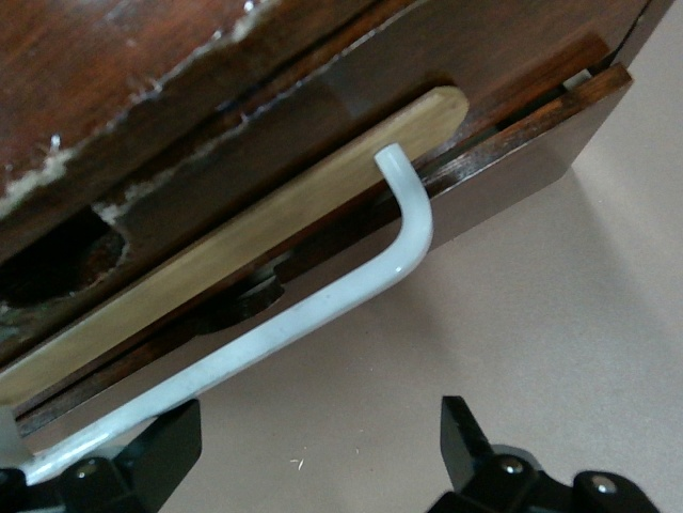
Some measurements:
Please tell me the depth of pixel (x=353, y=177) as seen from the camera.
4.9 inches.
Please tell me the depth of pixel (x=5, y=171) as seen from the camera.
2.9 inches.
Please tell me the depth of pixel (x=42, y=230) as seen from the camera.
3.4 inches.
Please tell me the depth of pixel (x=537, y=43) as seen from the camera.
4.4 inches.
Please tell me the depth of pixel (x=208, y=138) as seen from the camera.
3.3 inches.
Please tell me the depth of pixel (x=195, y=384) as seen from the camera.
4.8 inches.
